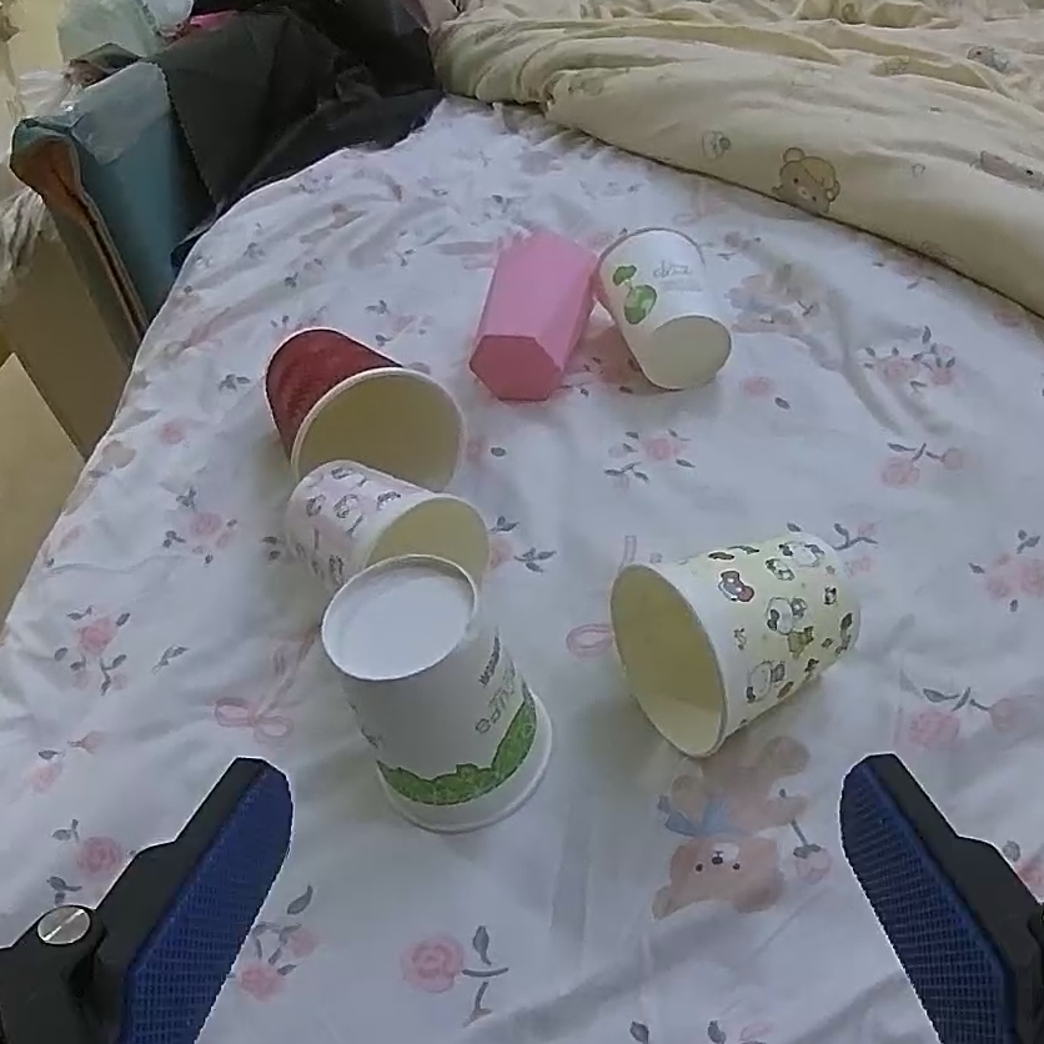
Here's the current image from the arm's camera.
Suppose the yellow cartoon cup @ [741, 645] and the pink cup @ [535, 320] swapped positions. From the camera's view, which side of the yellow cartoon cup @ [741, 645] would the pink cup @ [535, 320] sit on, right or left?
=> Right.
In image coordinates where x increases rightward, what sign, negative or positive, does the horizontal displacement from the pink cup @ [535, 320] to the red cup @ [352, 407] have?
=> Negative.
After turning the picture upside down, would the yellow cartoon cup @ [741, 645] end up nearer the top edge than the pink cup @ [535, 320]?
=> Yes.
Pulled directly away from the camera, would the white-and-green cup @ [440, 702] lead the way ahead of the pink cup @ [535, 320]?
=> No.
Pulling a blind down over this picture from the top, which disappears first: the pink cup @ [535, 320] or the yellow cartoon cup @ [741, 645]?
=> The pink cup.
